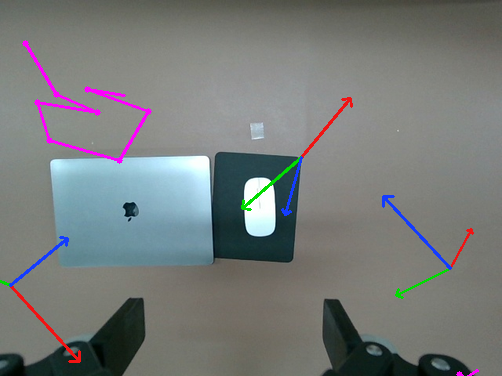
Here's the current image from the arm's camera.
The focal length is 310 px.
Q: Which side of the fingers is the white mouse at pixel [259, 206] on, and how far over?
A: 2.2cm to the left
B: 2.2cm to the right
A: B: 2.2cm to the right
